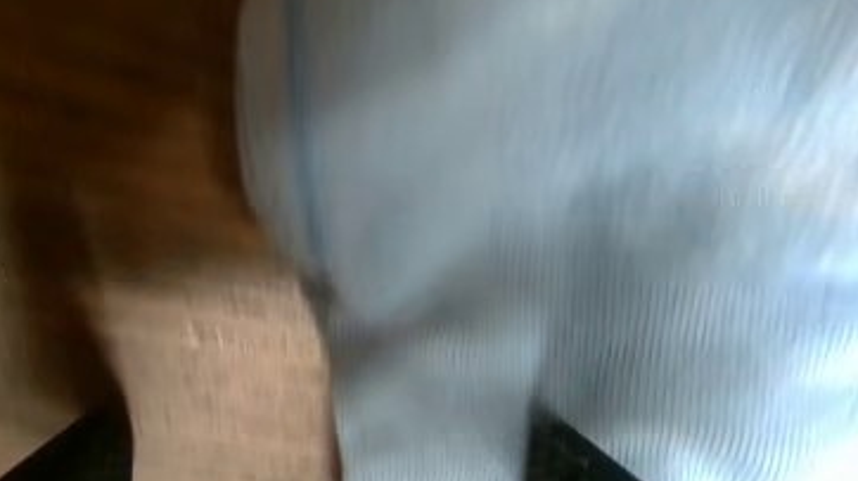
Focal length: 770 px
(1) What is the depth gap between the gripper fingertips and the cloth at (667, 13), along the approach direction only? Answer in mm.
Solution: Approximately 6 mm.
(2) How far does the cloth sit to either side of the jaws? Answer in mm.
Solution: 34 mm right to line up with the cloth.
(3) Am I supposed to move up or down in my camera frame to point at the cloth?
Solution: Go up to aim at the cloth.
